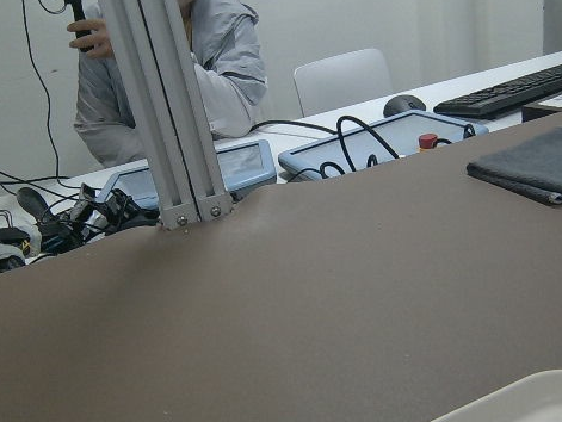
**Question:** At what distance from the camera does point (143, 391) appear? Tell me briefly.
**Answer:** About 32.9 centimetres from the camera.

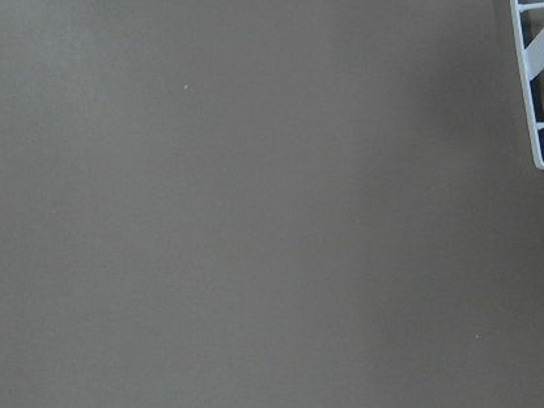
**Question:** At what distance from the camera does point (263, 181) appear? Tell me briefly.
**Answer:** About 40.1 centimetres from the camera.

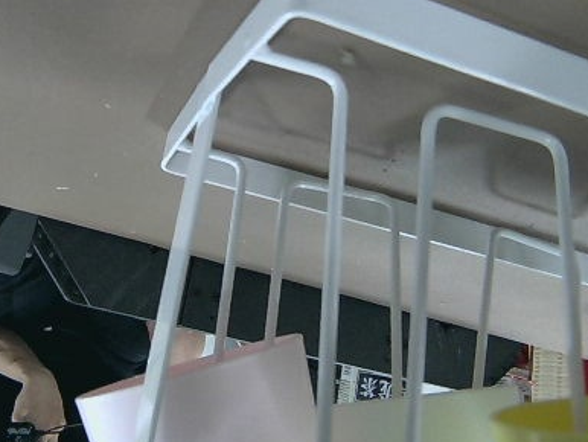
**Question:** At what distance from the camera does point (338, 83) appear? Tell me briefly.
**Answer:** About 18.9 centimetres from the camera.

